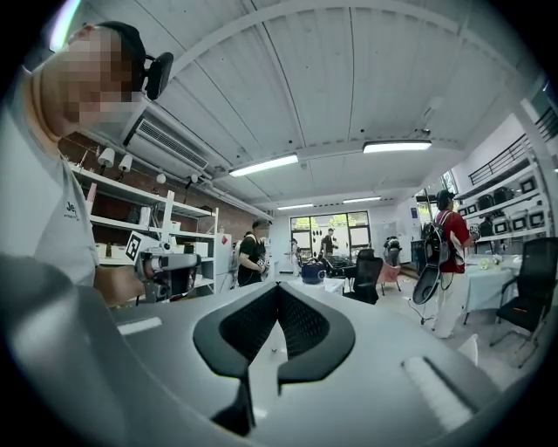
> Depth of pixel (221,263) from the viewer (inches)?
100in
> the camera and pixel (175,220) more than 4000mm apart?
no
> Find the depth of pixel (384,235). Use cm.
431cm
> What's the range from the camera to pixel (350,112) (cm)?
135cm
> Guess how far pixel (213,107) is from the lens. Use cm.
127cm
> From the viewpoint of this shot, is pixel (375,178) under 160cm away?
no
